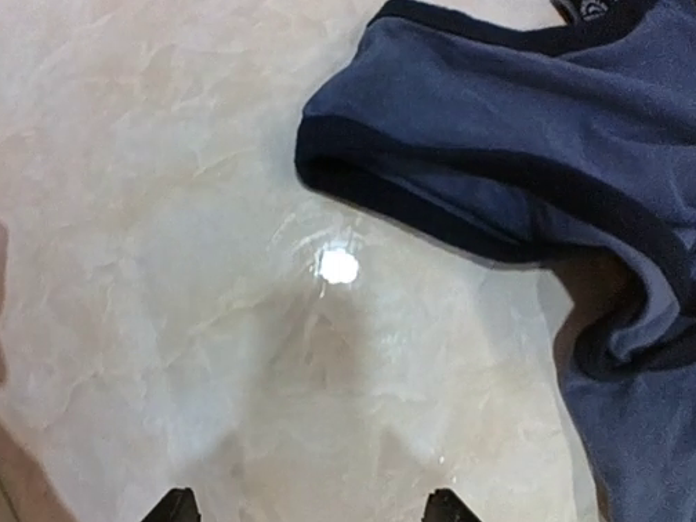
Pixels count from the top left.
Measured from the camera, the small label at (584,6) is 0.18 m away.
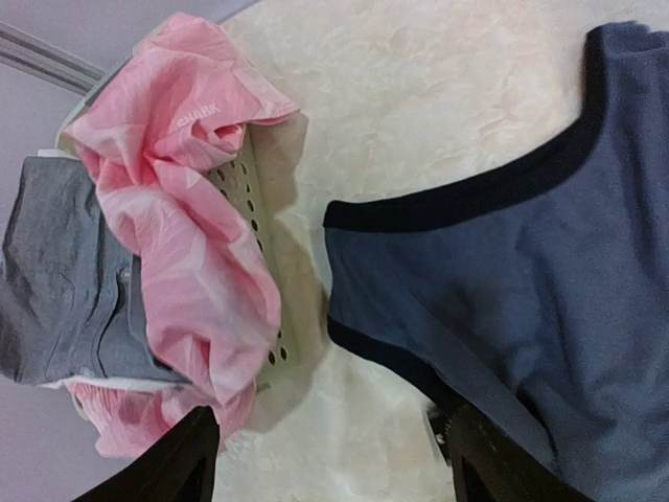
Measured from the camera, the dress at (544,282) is 0.18 m away.
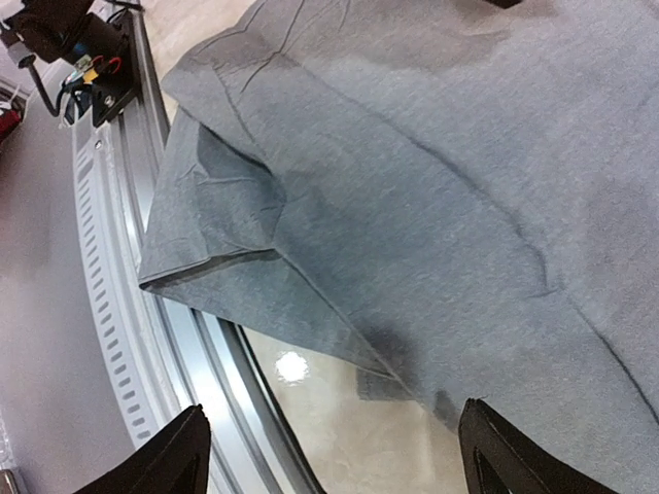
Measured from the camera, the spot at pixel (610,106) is 0.15 m away.
